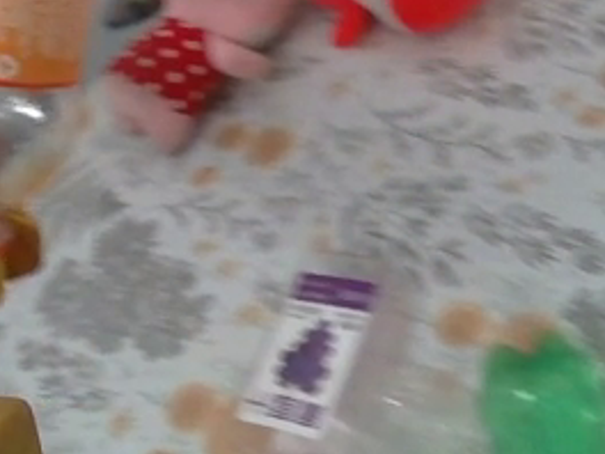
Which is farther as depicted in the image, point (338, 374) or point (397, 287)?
point (397, 287)

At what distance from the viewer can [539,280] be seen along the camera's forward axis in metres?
0.519

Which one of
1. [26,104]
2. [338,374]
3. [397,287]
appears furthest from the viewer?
[397,287]

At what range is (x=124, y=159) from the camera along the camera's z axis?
0.739 m

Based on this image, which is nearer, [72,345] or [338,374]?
[338,374]

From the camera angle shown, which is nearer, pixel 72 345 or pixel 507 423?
pixel 507 423

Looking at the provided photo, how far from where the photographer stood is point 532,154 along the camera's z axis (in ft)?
1.874

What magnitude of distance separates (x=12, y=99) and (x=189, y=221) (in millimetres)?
400

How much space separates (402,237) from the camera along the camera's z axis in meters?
0.578

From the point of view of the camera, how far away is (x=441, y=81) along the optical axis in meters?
0.640

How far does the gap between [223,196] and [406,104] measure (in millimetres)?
149

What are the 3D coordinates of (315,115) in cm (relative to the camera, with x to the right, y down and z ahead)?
(1.0, -8.4, 67.4)

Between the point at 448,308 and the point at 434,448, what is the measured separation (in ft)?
0.272

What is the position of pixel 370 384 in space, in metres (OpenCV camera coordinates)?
(0.038, 0.085, 0.511)

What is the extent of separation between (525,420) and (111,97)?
42.2cm

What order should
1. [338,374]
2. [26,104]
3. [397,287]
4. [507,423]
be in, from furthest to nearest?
[397,287]
[338,374]
[507,423]
[26,104]

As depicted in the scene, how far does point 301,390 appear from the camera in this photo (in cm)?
49.4

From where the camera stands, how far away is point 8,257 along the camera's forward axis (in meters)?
0.296

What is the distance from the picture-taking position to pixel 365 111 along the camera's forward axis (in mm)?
656

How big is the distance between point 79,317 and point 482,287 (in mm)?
292

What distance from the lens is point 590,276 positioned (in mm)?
508

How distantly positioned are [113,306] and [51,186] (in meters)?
0.158

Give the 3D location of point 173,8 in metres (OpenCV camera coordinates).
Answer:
(-0.104, -0.175, 0.711)
